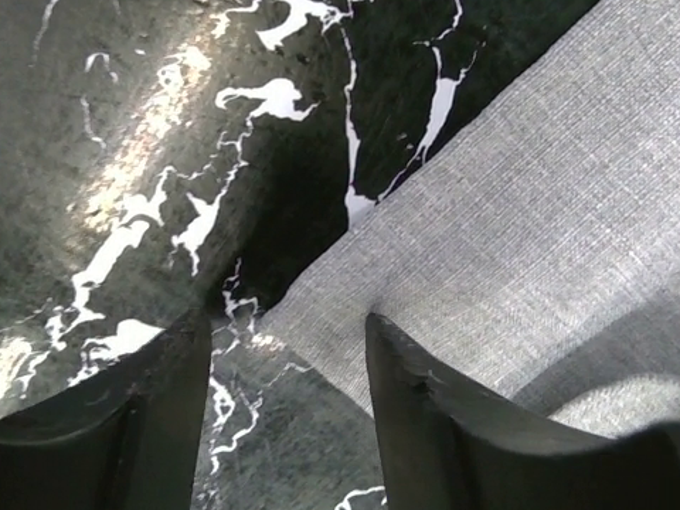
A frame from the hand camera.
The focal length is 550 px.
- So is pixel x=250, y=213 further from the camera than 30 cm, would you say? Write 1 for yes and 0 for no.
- 0
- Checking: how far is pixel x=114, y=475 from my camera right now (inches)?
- approx. 2.7 in
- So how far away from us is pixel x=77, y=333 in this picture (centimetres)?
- approx. 15.5 cm
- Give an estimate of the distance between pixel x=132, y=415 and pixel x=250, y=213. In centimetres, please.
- approx. 7.5 cm
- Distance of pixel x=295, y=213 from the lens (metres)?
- approx. 0.143 m
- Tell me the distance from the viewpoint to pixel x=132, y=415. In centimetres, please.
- approx. 7.7 cm
